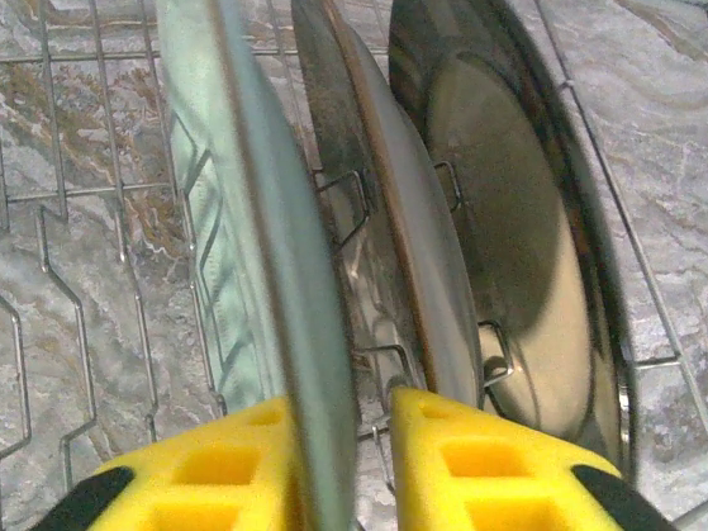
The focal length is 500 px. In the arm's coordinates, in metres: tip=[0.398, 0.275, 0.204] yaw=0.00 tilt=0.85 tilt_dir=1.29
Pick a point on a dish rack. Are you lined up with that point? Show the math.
Dish rack: at (18, 290)
Where the gripper would land, going straight down: (246, 416)
Gap right in the picture ~ -0.115 m
Gap up in the picture ~ 0.058 m
Picture right, in the arm's axes = (cos(yaw), sin(yaw)) = (cos(0.00), sin(0.00)) = (1.000, 0.000)
Picture up, in the arm's axes = (-sin(yaw), cos(yaw)) = (0.000, 1.000)
Move = gap right * picture right + gap up * picture up = -0.115 * (1.000, 0.000) + 0.058 * (0.000, 1.000) = (-0.115, 0.058) m
New position = tip + move = (0.398, 0.275) + (-0.115, 0.058) = (0.283, 0.333) m
Distance to move = sqrt((-0.115)**2 + 0.058**2) = 0.129 m
Lined up (within 0.02 m)? 0.129 >= 0.02, so no
